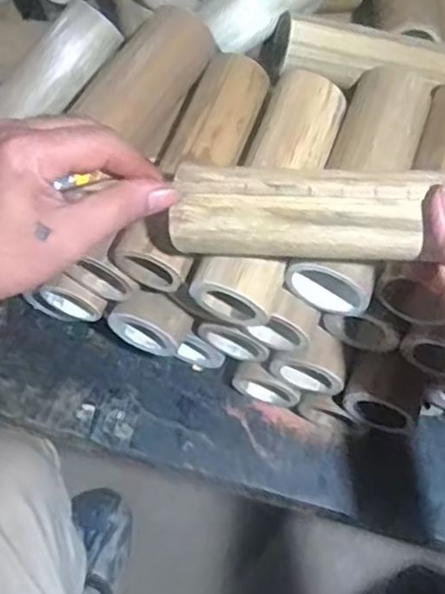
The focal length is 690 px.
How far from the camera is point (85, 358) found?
1.911 feet

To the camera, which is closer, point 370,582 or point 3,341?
point 3,341

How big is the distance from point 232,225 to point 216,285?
0.052 meters

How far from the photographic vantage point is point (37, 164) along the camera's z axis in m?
0.332

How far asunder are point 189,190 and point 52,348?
27.0 centimetres

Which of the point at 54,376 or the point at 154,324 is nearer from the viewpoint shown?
the point at 154,324

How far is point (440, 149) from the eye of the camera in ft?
1.460

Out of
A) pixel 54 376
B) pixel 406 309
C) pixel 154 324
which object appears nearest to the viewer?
pixel 406 309

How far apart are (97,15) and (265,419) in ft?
1.157

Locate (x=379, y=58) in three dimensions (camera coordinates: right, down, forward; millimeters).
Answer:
(117, -178, 492)

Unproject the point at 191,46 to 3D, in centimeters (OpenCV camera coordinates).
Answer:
(-2.4, -18.6, 49.7)

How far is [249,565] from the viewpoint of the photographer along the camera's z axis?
100.2 cm

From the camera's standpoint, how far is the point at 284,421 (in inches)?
22.37

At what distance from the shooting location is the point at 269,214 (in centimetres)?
36.5

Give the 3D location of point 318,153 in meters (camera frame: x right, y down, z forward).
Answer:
(0.066, -0.098, 0.457)

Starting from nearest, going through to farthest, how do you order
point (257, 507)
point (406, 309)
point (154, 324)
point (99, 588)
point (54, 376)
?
point (406, 309), point (154, 324), point (54, 376), point (99, 588), point (257, 507)

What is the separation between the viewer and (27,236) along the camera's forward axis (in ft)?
1.098

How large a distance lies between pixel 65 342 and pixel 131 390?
2.69 inches

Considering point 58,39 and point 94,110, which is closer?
point 94,110

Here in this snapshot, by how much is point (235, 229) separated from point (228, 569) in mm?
748

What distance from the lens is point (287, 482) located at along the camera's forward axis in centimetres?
54.3

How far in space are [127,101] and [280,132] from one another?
11.1 centimetres

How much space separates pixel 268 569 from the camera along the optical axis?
998 millimetres
